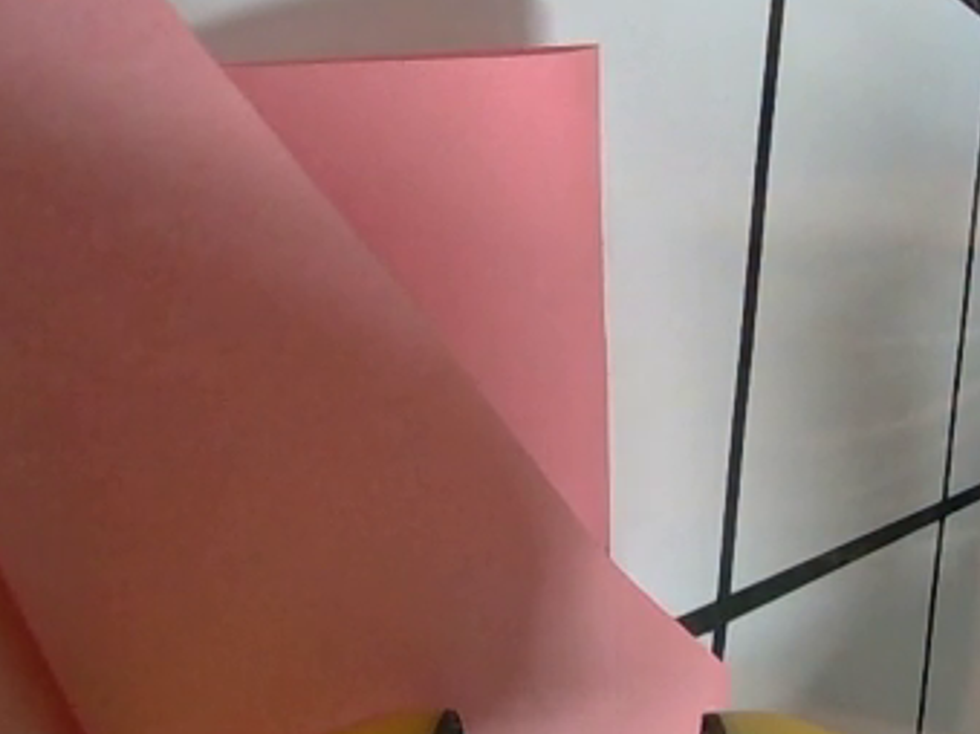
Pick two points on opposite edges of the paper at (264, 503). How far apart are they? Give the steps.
Physical size: about 3.3 cm
Edges: (57, 676), (446, 353)
Size in pixels = sqrt((446 - 57)^2 + (676 - 353)^2) = 506 px
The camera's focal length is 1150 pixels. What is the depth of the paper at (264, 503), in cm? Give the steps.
Depth = focal length * physical size / size in pixels = 1150 * 3.3 / 506 = 7.5 cm
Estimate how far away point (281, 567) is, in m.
0.079
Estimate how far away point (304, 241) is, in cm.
7.6
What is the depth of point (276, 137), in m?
0.078
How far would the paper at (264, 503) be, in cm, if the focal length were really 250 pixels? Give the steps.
Depth = focal length * physical size / size in pixels = 250 * 3.3 / 506 = 1.6 cm
